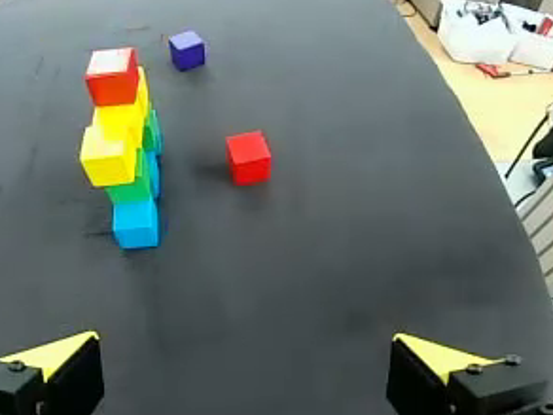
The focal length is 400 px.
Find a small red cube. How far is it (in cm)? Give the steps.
Pixel: (249, 148)
Opposite edges: (245, 133), (254, 183)
Span in the image = √((254 - 245)² + (183 - 133)²) = 51 px
Real span ≈ 4.3 cm
Depth = focal length × real span / span in the image = 400 × 4.3 / 51 = 33.7 cm
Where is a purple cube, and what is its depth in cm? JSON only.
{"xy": [184, 44], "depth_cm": 41.3}
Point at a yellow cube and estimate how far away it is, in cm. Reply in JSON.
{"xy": [108, 162], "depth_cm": 25.3}
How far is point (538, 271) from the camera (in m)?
0.289
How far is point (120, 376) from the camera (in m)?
0.253
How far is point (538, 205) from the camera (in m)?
0.577
